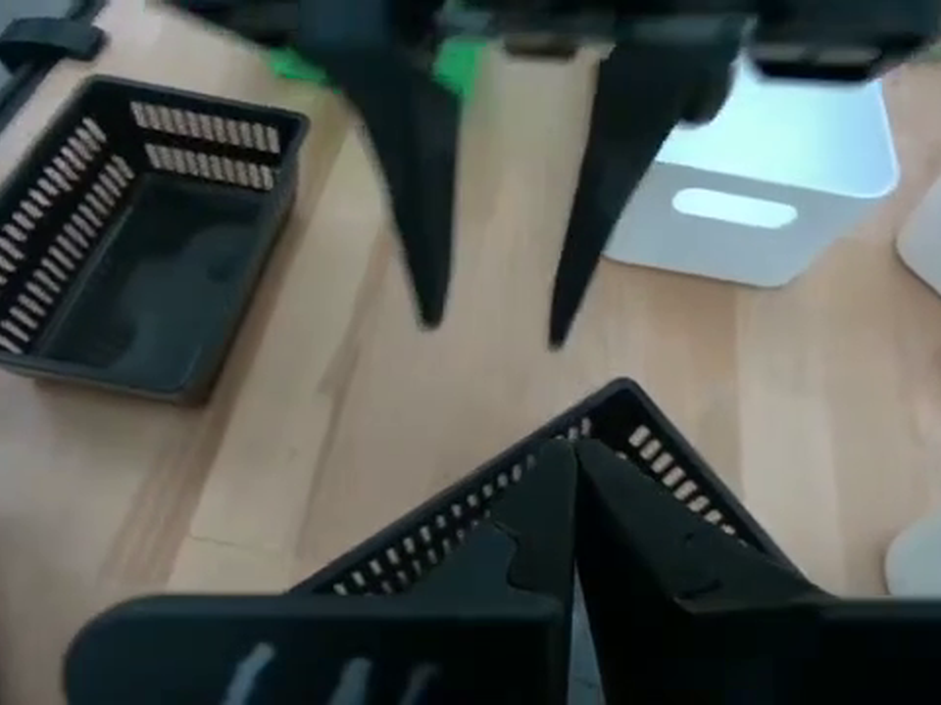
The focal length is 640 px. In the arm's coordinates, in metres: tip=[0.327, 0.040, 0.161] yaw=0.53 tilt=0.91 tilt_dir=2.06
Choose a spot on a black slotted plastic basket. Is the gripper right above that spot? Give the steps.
Black slotted plastic basket: pixel (89, 290)
Where the gripper would land: (513, 621)
Error right in the picture ≈ -0.204 m
Error up in the picture ≈ 0.143 m
Picture right, in the arm's axes = (cos(yaw), sin(yaw)) = (cos(0.53), sin(0.53)) = (0.863, 0.506)
Picture up, in the arm's axes = (-sin(yaw), cos(yaw)) = (-0.506, 0.863)
Move = error right * picture right + error up * picture up = -0.204 * (0.863, 0.506) + 0.143 * (-0.506, 0.863) = (-0.248, 0.020) m
Target = tip + move = (0.327, 0.040) + (-0.248, 0.020) = (0.079, 0.060) m
Length of the move = sqrt((-0.248)^2 + 0.020^2) = 0.249 m
Lined up (within 0.02 m)? 0.249 >= 0.02, so no
